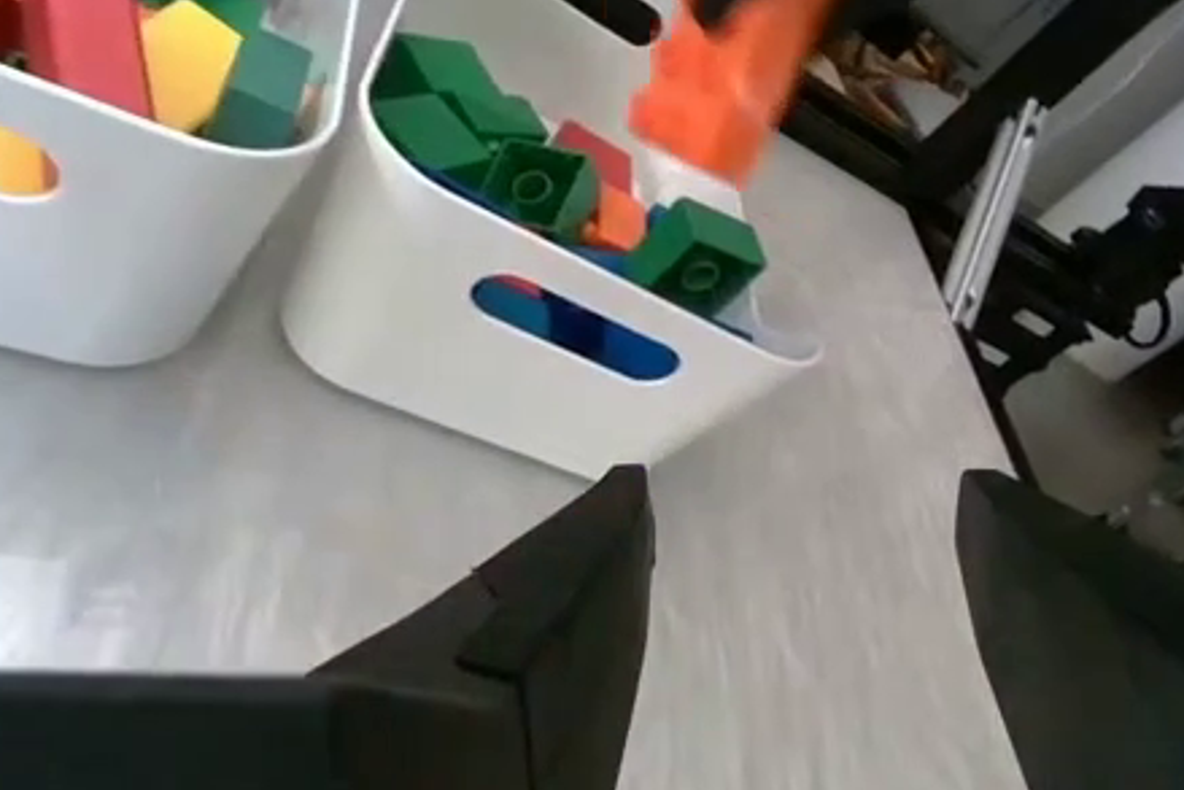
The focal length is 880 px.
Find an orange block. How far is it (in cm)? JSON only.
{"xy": [734, 57], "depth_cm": 20.9}
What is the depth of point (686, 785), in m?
0.234
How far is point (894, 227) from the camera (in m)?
0.571
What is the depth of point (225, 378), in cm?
22.0
